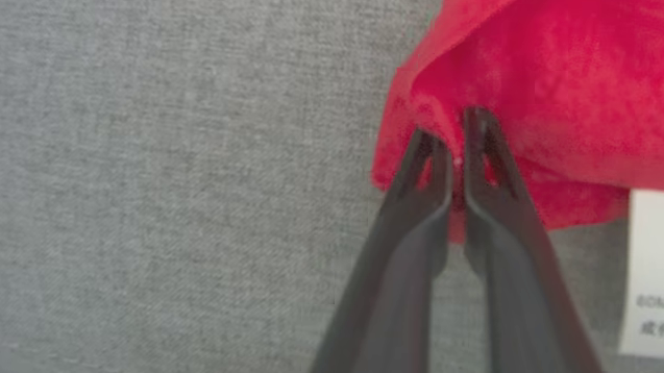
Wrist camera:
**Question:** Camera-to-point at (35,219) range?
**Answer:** roughly 0.145 metres

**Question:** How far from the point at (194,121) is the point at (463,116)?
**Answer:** roughly 0.065 metres

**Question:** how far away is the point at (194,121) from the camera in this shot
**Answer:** roughly 0.128 metres

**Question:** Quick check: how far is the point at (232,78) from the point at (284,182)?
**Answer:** roughly 0.027 metres

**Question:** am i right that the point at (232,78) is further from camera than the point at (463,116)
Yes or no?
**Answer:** yes

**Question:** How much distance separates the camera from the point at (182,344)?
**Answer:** roughly 0.142 metres

